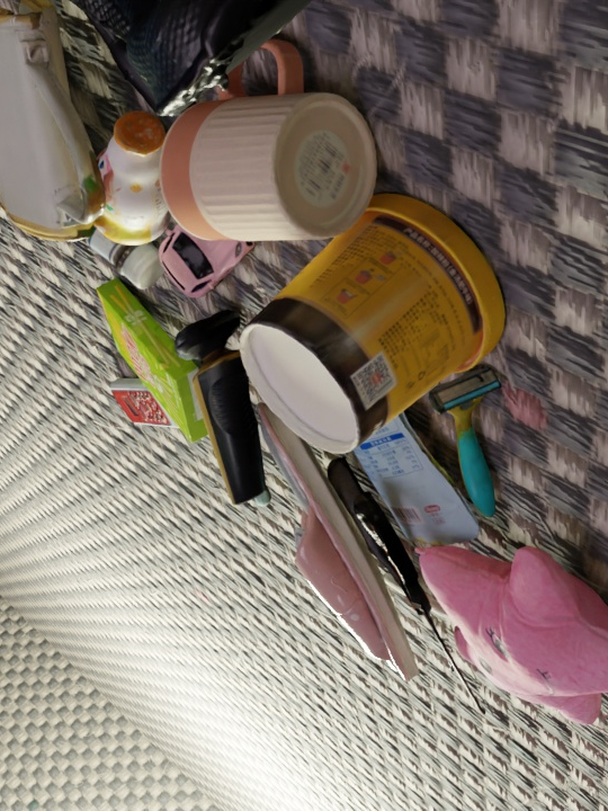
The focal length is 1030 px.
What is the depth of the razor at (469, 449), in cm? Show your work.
Edges: (487, 364), (481, 515)
Physical size across the line of sight ~ 9.8 cm
Apparent size = sqrt((487 - 481)**2 + (515 - 364)**2) = 151 px
Depth = focal length * physical size / apparent size = 1030 * 9.8 / 151 = 66.8 cm
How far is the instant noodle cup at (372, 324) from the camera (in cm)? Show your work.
Edges: (283, 422), (470, 237)
Physical size across the line of sight ~ 15.3 cm
Apparent size = sqrt((470 - 283)**2 + (422 - 237)**2) = 263 px
Depth = focal length * physical size / apparent size = 1030 * 15.3 / 263 = 59.9 cm
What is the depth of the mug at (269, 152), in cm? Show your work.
Edges: (162, 148), (375, 148)
Physical size across the line of sight ~ 12.3 cm
Apparent size = 375 - 162 = 213 px
Depth = focal length * physical size / apparent size = 1030 * 12.3 / 213 = 59.5 cm
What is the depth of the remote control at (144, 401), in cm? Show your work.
Edges: (120, 378), (158, 426)
Physical size across the line of sight ~ 6.4 cm
Apparent size = sqrt((158 - 120)**2 + (426 - 378)**2) = 61 px
Depth = focal length * physical size / apparent size = 1030 * 6.4 / 61 = 108.1 cm
